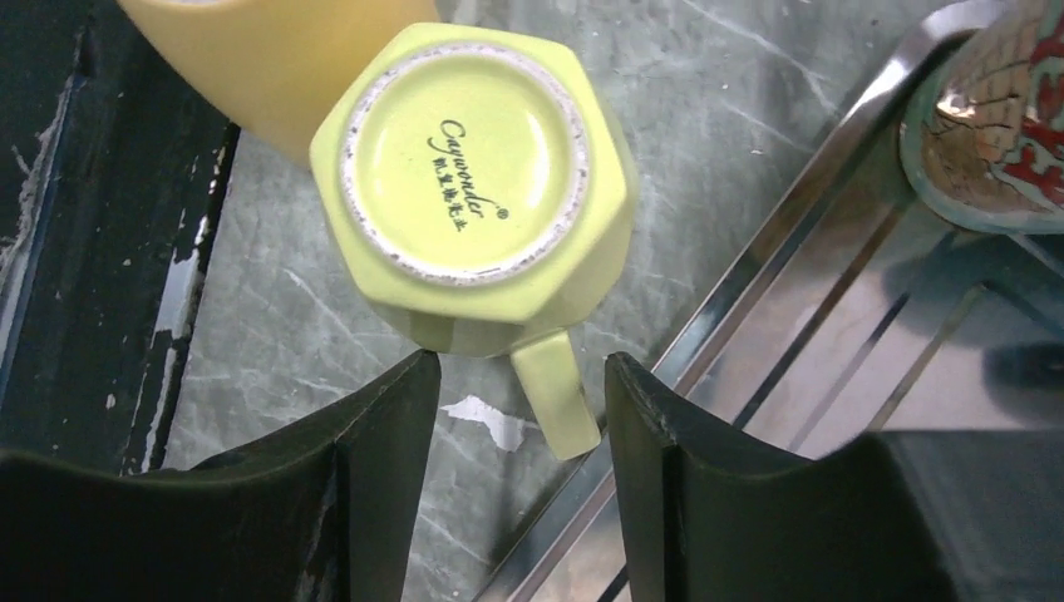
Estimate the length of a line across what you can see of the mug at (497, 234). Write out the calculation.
Real size ~ 6.5 cm
Opposite edges: (414, 340), (601, 103)
Size in the image = sqrt((601 - 414)**2 + (340 - 103)**2) = 302 px
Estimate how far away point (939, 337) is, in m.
0.22
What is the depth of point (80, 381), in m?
0.21
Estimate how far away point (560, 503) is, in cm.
20.8
